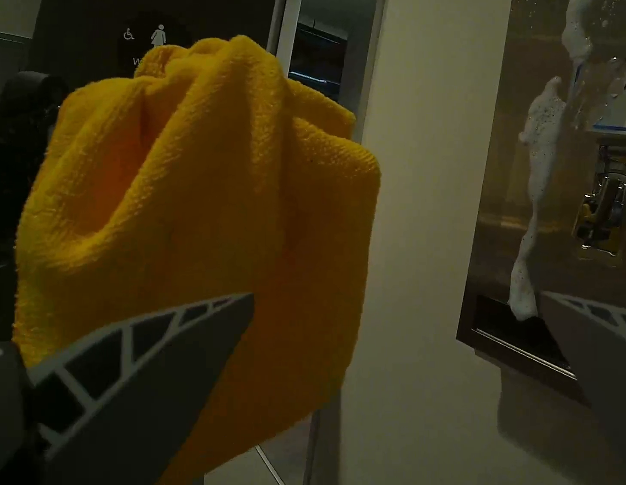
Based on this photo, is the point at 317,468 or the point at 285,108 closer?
the point at 285,108

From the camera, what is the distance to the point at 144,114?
176 millimetres

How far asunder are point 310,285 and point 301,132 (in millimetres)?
64

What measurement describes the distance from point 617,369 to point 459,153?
1.412 feet

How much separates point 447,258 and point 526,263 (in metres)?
0.15

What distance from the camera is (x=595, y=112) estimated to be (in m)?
0.28

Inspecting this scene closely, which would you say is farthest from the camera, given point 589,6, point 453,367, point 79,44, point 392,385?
point 79,44

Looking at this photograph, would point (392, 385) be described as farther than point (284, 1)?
No

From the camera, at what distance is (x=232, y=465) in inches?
66.93

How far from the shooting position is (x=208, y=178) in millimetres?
163

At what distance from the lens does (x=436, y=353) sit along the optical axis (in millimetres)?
496

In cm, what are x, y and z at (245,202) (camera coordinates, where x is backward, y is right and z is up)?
(-16.7, -2.7, 1.5)

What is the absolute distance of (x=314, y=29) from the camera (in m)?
4.22

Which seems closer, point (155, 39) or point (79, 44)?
point (79, 44)

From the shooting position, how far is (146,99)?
6.88 inches

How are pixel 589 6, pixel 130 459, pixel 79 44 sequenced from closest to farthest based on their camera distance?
pixel 130 459 < pixel 589 6 < pixel 79 44

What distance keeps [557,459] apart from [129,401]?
41.4 centimetres

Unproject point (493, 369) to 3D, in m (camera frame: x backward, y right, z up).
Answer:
(-0.423, 0.184, -0.137)

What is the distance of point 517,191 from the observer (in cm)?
34.2

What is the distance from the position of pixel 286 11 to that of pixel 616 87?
1899 millimetres

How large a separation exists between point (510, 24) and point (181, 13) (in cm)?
164.7

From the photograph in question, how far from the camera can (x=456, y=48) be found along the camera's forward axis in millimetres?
473

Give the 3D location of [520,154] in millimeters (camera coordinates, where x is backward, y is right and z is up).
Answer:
(-339, 181, 76)
